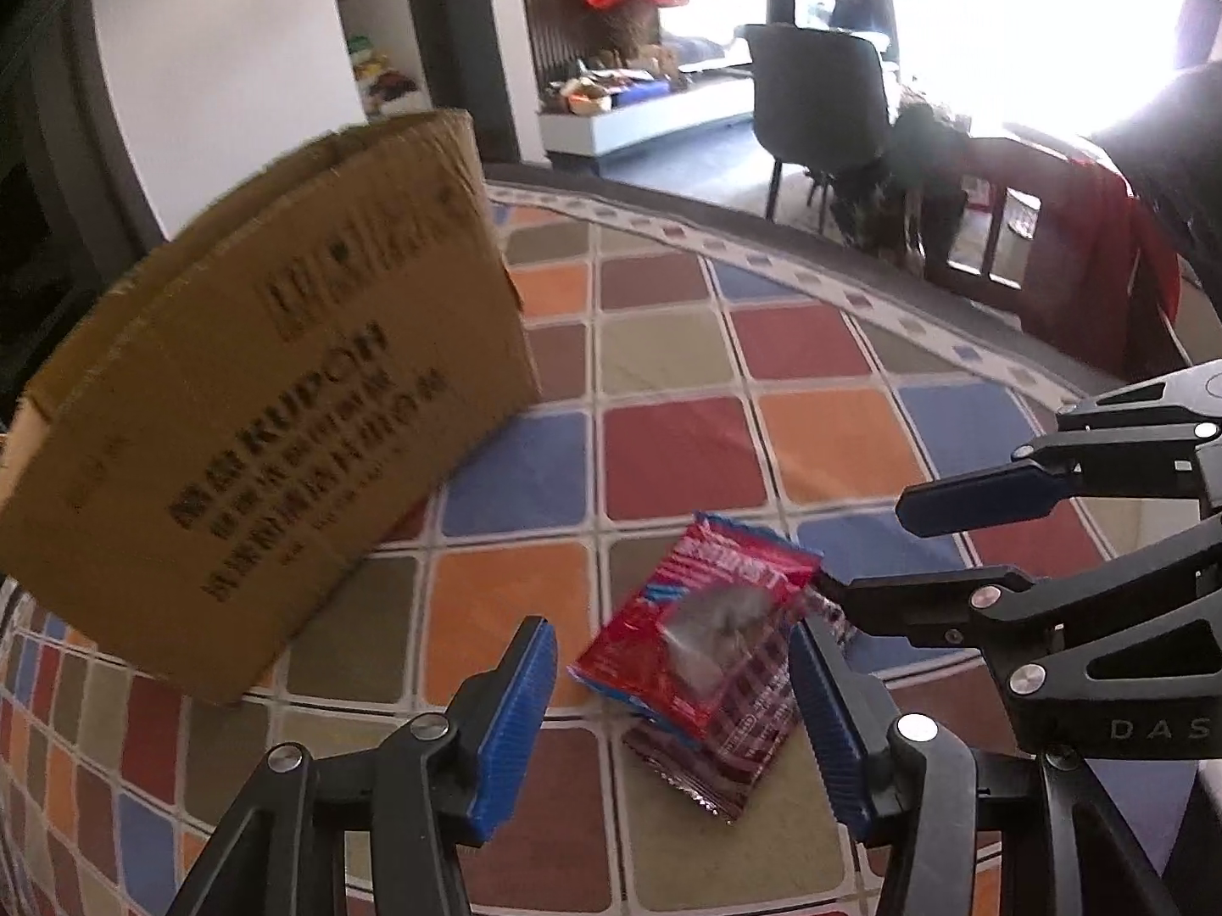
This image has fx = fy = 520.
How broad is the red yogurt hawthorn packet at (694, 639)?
0.055 meters wide.
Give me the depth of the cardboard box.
About 0.136 meters from the camera.
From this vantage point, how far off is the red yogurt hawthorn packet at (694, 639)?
The depth is 0.165 meters.
